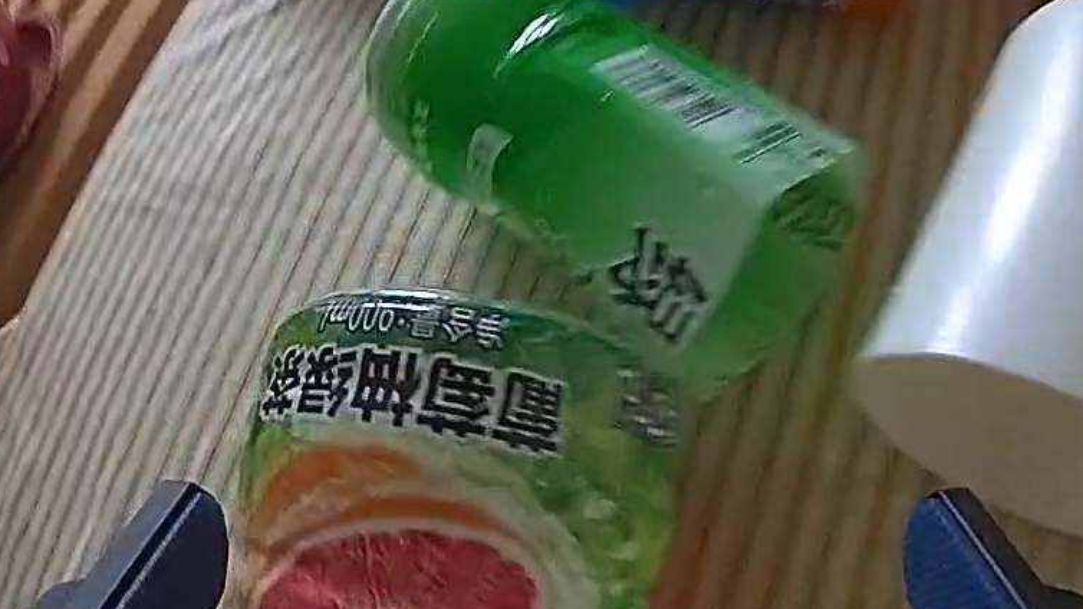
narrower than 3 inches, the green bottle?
yes

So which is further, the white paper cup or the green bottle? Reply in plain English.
The green bottle.

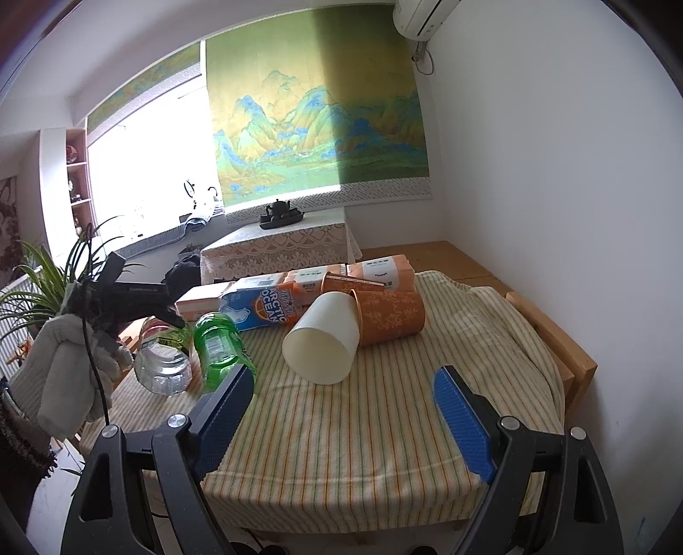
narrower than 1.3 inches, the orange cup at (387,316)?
no

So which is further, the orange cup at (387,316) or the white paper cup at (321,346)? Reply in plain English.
The orange cup.

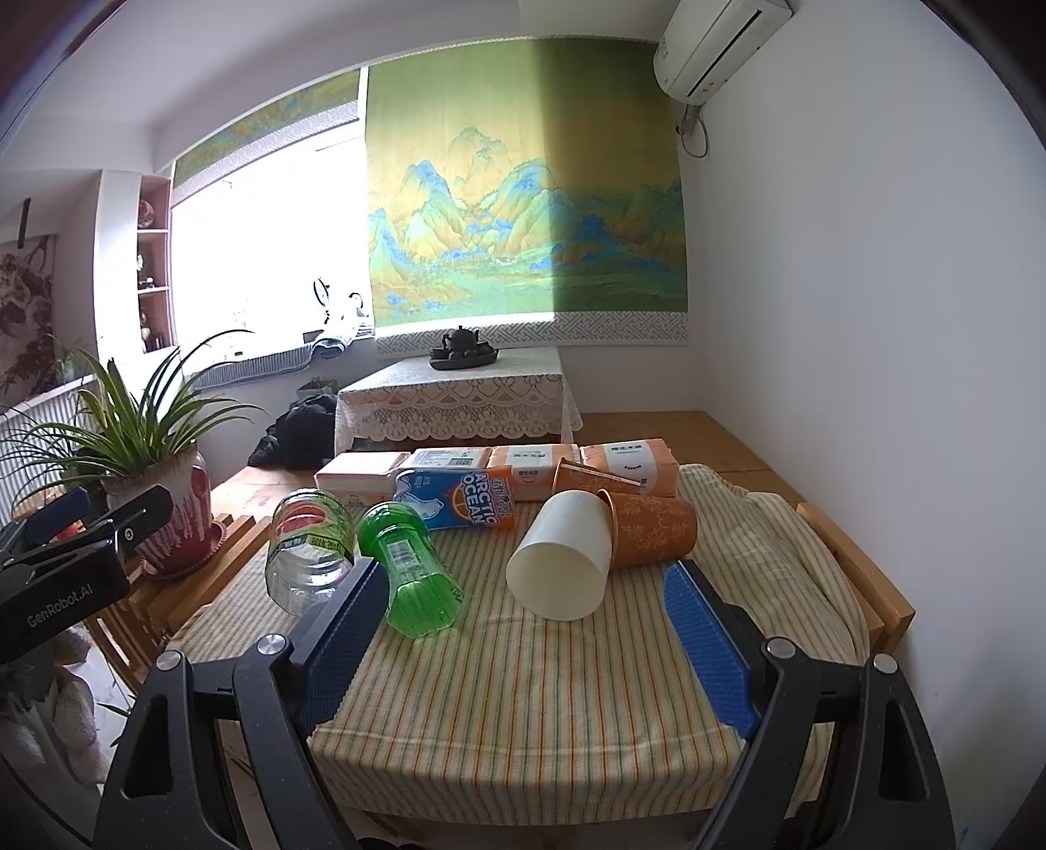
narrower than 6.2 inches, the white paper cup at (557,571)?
yes

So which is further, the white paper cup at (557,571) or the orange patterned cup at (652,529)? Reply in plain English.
The orange patterned cup.

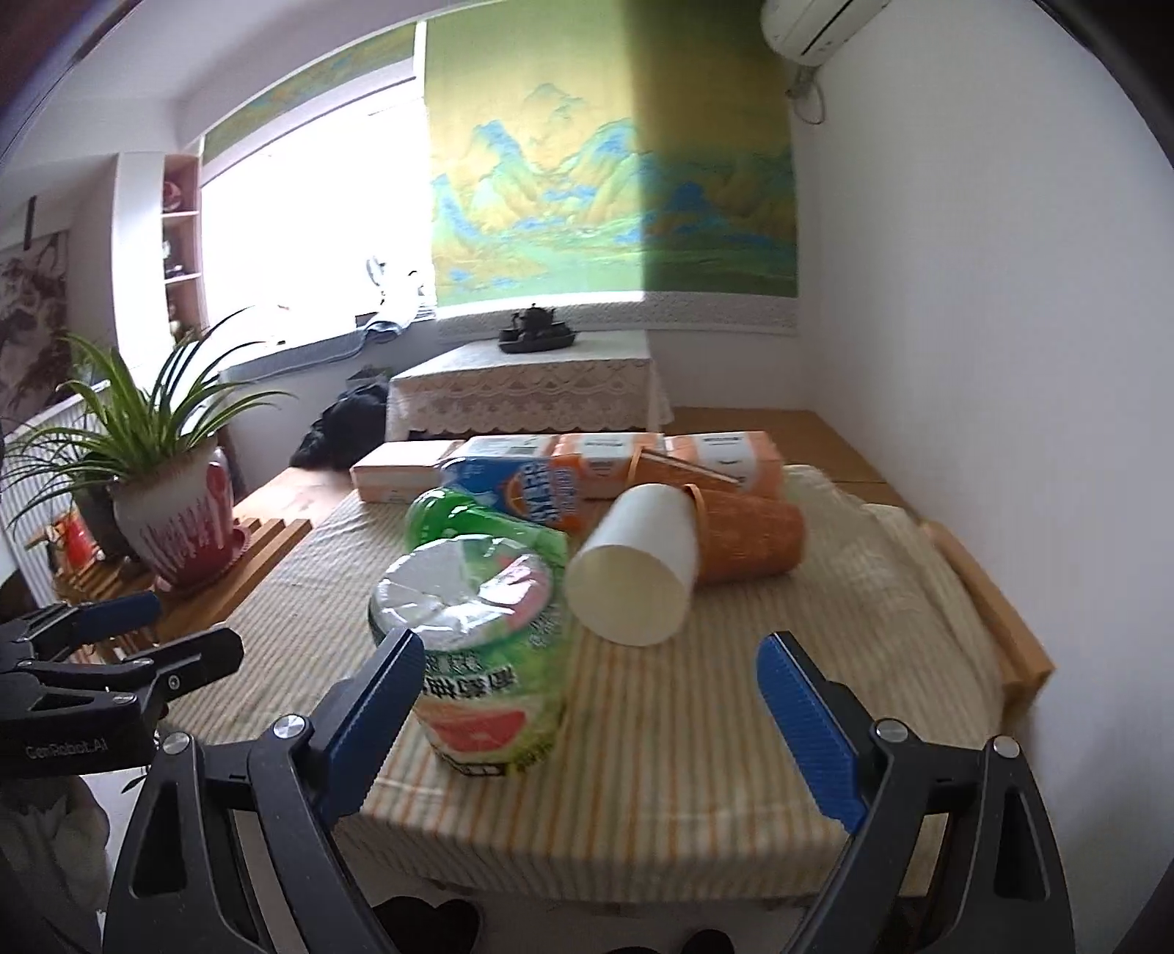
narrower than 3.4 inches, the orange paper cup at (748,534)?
yes

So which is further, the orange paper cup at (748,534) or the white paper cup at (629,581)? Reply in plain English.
The orange paper cup.

